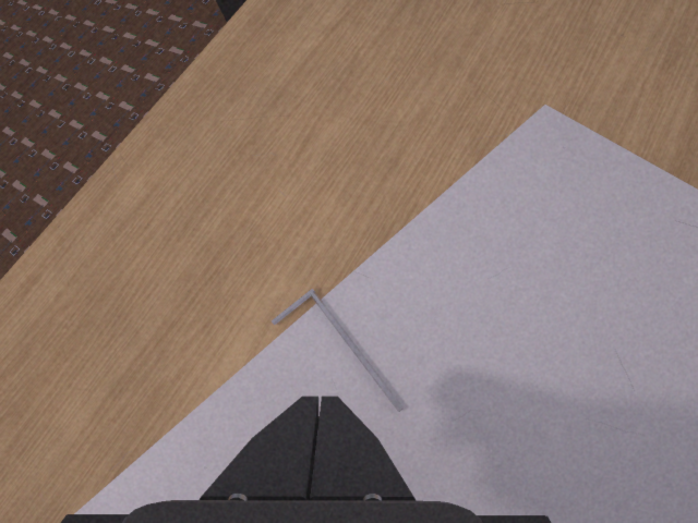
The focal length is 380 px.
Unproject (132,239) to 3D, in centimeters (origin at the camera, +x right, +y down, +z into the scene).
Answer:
(-15.8, -1.6, 28.0)

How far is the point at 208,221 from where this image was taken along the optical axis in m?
0.27

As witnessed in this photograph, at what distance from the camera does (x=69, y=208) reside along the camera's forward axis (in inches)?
12.11

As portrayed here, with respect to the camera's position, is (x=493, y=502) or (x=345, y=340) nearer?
(x=493, y=502)

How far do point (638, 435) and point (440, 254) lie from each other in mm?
123

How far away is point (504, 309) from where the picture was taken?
0.665ft

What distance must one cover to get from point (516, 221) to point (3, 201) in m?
2.36

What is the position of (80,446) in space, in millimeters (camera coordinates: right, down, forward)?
(-158, 109, 225)

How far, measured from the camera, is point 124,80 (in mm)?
1981

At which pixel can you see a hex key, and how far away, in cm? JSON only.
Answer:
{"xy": [347, 341], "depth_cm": 21.1}

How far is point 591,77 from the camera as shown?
0.818ft

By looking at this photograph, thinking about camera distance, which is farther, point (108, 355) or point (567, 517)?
point (108, 355)

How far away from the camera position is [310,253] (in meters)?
0.24

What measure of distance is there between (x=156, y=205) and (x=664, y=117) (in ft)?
1.12

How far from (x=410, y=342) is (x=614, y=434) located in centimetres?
9.8

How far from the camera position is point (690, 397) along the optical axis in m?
0.17

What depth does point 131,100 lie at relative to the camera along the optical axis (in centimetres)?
190.0

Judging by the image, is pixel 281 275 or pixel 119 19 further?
pixel 119 19
